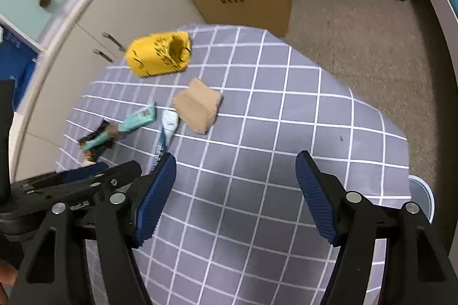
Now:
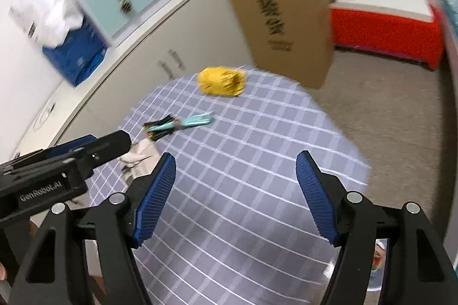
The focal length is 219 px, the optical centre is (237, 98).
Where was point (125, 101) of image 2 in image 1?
[69, 109]
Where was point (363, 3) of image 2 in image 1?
out of view
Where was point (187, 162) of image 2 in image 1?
hidden
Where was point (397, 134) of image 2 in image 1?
[382, 71]
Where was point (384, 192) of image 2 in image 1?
hidden
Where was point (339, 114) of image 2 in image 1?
[312, 59]
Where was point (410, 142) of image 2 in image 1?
[397, 77]
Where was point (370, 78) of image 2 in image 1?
[338, 16]
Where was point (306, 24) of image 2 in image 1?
out of view
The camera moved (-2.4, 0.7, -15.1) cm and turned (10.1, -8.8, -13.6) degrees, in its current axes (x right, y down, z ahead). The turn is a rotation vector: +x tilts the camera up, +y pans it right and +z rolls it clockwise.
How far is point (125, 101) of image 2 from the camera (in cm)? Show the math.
Match in image 1: (69, 109)
Lens distortion: too large to triangulate
Depth ≈ 77.6 cm
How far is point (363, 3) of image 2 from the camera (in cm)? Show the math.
Match in image 1: out of view, so can't triangulate
Depth ≈ 106.1 cm
